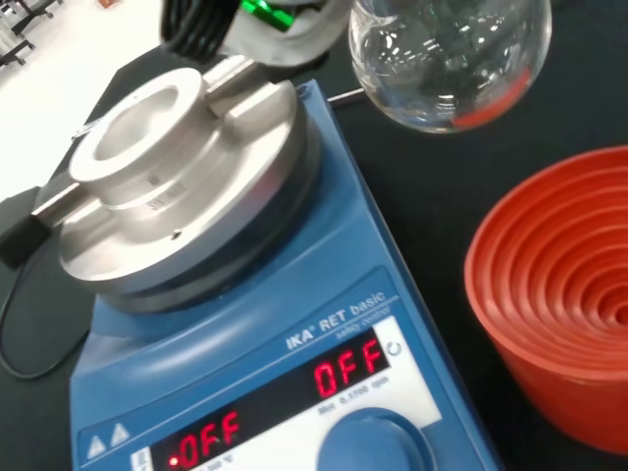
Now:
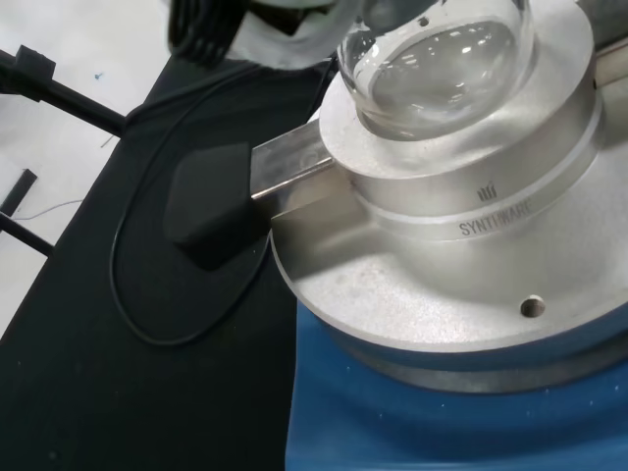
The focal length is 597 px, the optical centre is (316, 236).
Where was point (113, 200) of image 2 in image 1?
[2, 285]
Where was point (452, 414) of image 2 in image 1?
[167, 324]
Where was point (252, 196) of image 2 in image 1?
[32, 213]
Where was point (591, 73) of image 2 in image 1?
[200, 107]
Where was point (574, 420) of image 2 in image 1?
[224, 304]
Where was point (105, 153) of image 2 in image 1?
hidden
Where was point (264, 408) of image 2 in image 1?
hidden
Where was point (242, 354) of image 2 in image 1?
hidden
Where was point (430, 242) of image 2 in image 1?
[140, 219]
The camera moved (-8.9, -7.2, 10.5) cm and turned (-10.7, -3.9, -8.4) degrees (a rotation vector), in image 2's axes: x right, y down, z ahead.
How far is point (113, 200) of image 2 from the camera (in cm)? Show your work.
Same point in image 1: (2, 285)
Lens distortion: small
Without the rotation = (2, 285) rotated by (10.7, 3.9, 8.4) degrees = (54, 131)
Disparity in y = 131 − 200 = -69 px
Pixels from centre = 131 − 236 = -105 px
Depth = (focal length × move down − pixels from centre × move ahead) ÷ disparity = (597 × (-7.2) − (-105) × 10.5) ÷ (-69) = (-4298.4 − (-1102.5)) ÷ (-69) = -3195.9 ÷ (-69) = 46.3 cm
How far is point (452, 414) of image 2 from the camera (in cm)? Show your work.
Same point in image 1: (167, 324)
Lens distortion: small
Without the rotation = (167, 324) rotated by (10.7, 3.9, 8.4) degrees = (207, 193)
Disparity in x = 207 − 452 = -245 px
Pixels from centre = 207 − 316 = -109 px
Depth = (focal length × move right − pixels from centre × move ahead) ÷ disparity = (597 × (-8.9) − (-109) × 10.5) ÷ (-245) = (-5313.3 − (-1144.5)) ÷ (-245) = -4168.8 ÷ (-245) = 17.0 cm
